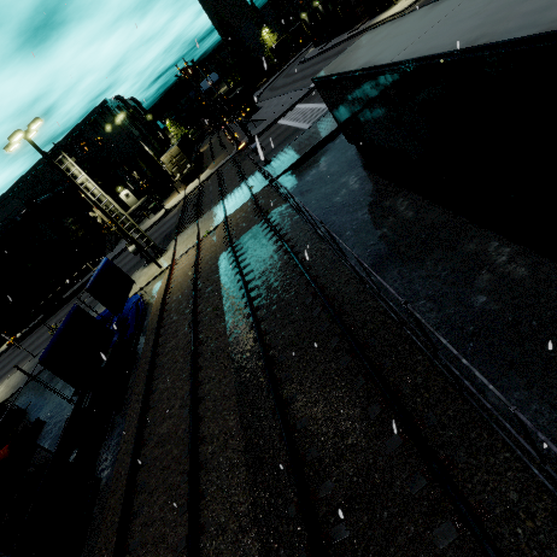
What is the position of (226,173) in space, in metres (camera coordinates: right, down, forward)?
(-4.95, -9.99, 38.18)

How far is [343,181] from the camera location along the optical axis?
1739 cm

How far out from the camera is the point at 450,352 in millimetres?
6880

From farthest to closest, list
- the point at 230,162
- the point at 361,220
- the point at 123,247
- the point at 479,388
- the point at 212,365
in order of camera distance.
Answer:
the point at 123,247, the point at 230,162, the point at 361,220, the point at 212,365, the point at 479,388

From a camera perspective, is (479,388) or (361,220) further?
(361,220)

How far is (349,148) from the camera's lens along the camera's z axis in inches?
799

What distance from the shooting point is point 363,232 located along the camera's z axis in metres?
12.2

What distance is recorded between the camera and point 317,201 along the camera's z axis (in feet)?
54.4

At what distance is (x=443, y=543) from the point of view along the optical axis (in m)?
4.43

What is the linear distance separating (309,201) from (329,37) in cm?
6590

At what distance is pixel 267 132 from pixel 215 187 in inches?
376

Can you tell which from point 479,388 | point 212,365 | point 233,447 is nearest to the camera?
point 479,388

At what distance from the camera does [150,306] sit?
2097 centimetres

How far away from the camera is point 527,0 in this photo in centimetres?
589

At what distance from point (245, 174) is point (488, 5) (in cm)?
2504

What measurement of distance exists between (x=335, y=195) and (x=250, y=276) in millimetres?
5138

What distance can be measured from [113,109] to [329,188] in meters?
69.6

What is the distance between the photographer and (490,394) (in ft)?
19.0

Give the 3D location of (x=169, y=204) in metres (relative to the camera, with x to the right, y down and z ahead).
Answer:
(-12.83, -8.66, 47.05)

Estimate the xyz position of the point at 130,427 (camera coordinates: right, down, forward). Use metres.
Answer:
(-4.65, 4.70, 11.92)

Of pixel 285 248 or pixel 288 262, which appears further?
pixel 285 248

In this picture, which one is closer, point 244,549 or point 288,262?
point 244,549

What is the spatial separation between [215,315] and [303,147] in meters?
14.6
